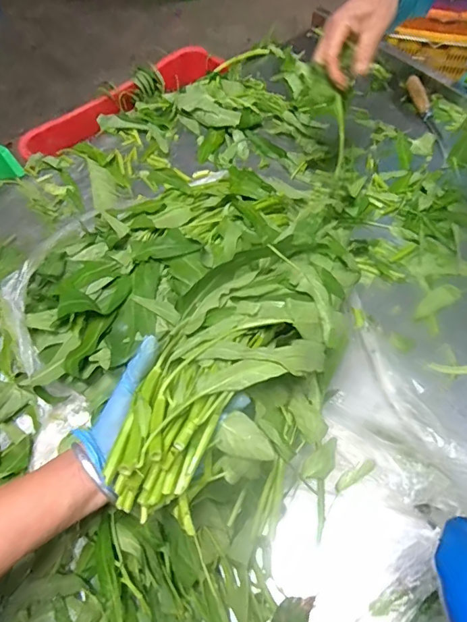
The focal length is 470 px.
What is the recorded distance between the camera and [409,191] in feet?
2.284

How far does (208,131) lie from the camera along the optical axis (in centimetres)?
79.0

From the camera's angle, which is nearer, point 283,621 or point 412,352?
point 283,621

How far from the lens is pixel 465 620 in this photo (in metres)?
0.285

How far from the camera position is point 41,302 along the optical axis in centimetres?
58.2

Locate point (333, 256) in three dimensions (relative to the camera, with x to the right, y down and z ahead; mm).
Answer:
(115, -63, 540)

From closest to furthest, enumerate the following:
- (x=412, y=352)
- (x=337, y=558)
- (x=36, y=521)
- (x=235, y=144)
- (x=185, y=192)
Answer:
(x=36, y=521) < (x=337, y=558) < (x=412, y=352) < (x=185, y=192) < (x=235, y=144)

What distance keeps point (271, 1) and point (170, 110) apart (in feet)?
5.684

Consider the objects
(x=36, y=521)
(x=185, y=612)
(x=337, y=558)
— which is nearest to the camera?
(x=36, y=521)

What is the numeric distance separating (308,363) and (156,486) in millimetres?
167

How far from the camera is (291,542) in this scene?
1.597 feet

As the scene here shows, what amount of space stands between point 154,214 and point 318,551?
0.439 meters

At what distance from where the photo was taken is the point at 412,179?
702 millimetres

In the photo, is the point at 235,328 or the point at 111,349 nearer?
the point at 235,328

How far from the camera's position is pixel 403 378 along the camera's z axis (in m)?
0.509

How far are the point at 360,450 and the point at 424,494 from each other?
7.2cm

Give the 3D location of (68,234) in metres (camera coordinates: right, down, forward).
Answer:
(-0.213, -0.099, 0.602)

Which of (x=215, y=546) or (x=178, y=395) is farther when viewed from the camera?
(x=215, y=546)

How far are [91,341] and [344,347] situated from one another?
291 mm

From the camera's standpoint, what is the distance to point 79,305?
53.3cm

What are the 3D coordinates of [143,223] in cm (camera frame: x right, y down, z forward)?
(-11.6, -11.3, 60.3)

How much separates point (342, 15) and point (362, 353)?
0.404 meters

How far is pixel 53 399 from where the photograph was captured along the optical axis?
1.751 ft
